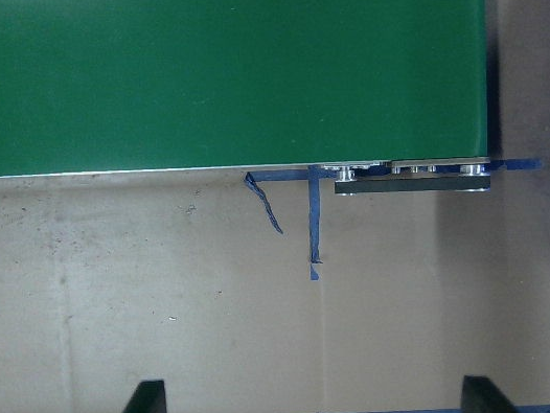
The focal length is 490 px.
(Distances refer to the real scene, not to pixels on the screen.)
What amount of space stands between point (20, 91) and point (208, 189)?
0.178 metres

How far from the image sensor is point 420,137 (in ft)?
1.288

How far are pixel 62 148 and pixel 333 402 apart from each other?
34.3cm

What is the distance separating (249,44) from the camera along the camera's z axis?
0.392 metres

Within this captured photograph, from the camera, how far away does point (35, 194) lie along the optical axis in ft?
1.538

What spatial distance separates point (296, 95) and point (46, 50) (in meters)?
0.205

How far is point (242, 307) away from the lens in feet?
1.553

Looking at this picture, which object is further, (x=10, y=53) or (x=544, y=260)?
(x=544, y=260)

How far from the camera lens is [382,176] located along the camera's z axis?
415 millimetres

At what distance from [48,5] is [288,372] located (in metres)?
0.388

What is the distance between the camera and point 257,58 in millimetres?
392

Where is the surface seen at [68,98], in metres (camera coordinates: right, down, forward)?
(-0.168, -0.087, 0.396)

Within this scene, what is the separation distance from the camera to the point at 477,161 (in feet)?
1.275

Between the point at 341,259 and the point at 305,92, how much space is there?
16.7 centimetres

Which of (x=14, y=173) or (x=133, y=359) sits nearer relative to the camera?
(x=14, y=173)

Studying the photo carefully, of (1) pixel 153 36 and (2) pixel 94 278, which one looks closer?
(1) pixel 153 36

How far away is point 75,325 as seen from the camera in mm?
476

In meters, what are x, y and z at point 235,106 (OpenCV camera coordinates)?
(-0.032, -0.081, 0.394)

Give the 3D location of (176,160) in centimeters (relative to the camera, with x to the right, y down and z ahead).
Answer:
(-8.0, -3.7, 39.7)

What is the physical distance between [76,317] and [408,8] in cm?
41.0

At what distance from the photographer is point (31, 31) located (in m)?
0.394
